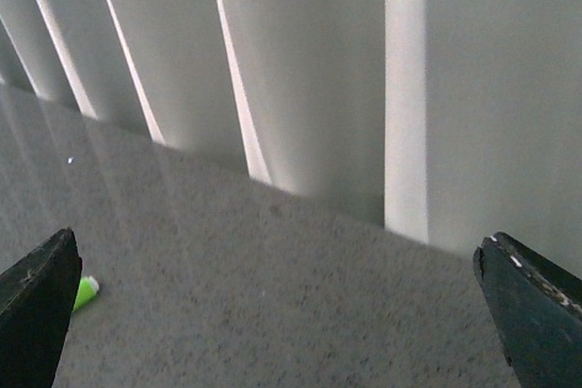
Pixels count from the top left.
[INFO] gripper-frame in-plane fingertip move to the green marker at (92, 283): 112 mm left, then 219 mm down
